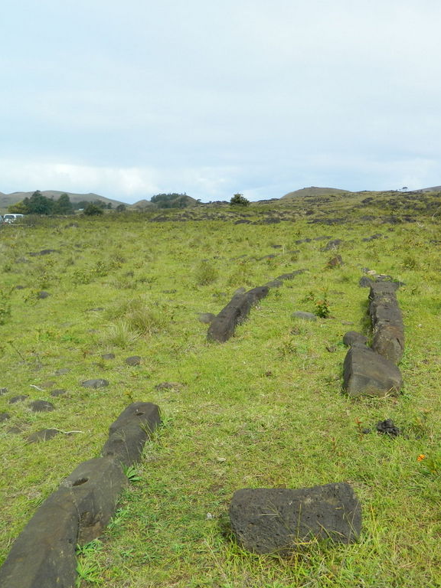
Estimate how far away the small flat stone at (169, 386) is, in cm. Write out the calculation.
Edges: (155, 388), (183, 384)
Physical span ≈ 24.7 cm
Apparent span = sqrt((183 - 155)^2 + (388 - 384)^2) = 28 px
Focal length ≈ 570 px
Depth = focal length * physical span / apparent span = 570 * 24.7 / 28 = 502.8 cm
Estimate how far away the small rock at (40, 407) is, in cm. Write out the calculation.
Edges: (29, 406), (53, 406)
Physical span ≈ 19.3 cm
Apparent span = 53 - 29 = 24 px
Depth = focal length * physical span / apparent span = 570 * 19.3 / 24 = 458.4 cm
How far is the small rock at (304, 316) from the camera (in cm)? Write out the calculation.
Edges: (292, 313), (316, 317)
Physical span ≈ 33.5 cm
Apparent span = sqrt((316 - 292)^2 + (317 - 313)^2) = 24 px
Depth = focal length * physical span / apparent span = 570 * 33.5 / 24 = 795.6 cm
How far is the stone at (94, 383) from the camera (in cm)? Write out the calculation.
Edges: (81, 385), (108, 382)
Physical span ≈ 23.5 cm
Apparent span = sqrt((108 - 81)^2 + (385 - 382)^2) = 27 px
Depth = focal length * physical span / apparent span = 570 * 23.5 / 27 = 496.1 cm
